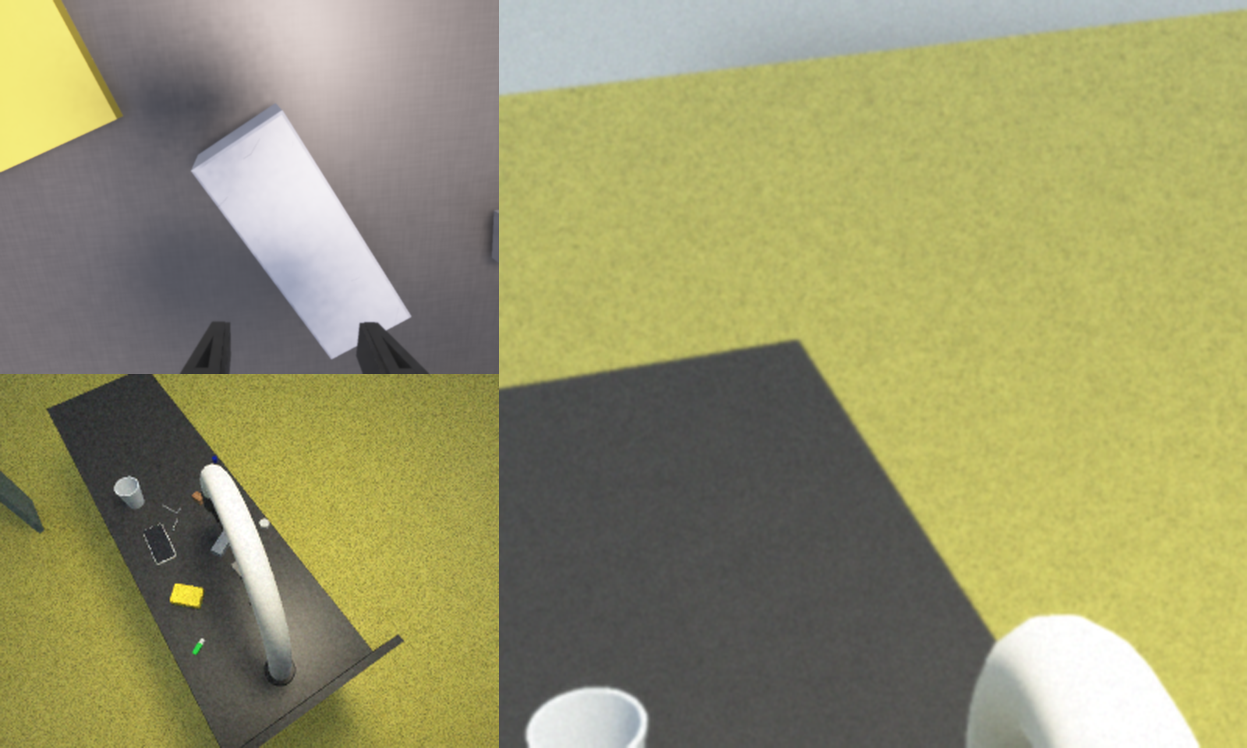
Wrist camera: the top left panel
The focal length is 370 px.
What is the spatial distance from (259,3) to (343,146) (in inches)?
2.70

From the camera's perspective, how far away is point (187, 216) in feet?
0.57

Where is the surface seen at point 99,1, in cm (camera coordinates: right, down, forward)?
(-5.8, -7.2, 14.4)

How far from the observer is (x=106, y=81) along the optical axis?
0.15m

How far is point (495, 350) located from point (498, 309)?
0.03 meters

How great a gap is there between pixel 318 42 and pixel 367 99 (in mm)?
32

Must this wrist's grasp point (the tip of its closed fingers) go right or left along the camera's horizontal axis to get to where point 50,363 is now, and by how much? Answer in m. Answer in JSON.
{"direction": "left", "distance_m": 0.116}

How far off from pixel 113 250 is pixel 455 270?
0.17 metres

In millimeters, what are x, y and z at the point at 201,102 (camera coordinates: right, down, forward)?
(-21, -36, 157)

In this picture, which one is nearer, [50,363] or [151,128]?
[151,128]

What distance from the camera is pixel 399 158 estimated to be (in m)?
0.17

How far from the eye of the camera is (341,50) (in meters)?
0.15

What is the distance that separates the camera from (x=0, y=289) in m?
0.18

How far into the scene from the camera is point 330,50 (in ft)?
0.50

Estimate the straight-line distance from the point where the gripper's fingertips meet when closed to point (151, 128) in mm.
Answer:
108

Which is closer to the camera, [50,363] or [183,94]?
[183,94]

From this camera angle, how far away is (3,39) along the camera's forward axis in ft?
0.46

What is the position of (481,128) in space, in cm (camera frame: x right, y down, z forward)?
(10.3, -2.6, 16.4)

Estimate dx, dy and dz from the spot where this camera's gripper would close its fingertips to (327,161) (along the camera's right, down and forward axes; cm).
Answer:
(2.4, -4.8, 7.8)

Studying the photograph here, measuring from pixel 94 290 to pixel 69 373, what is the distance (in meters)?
0.06

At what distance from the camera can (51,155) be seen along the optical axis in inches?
6.41

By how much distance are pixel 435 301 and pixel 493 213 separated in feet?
0.17

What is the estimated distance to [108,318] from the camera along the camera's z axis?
0.623ft

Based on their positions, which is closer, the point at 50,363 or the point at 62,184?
the point at 62,184
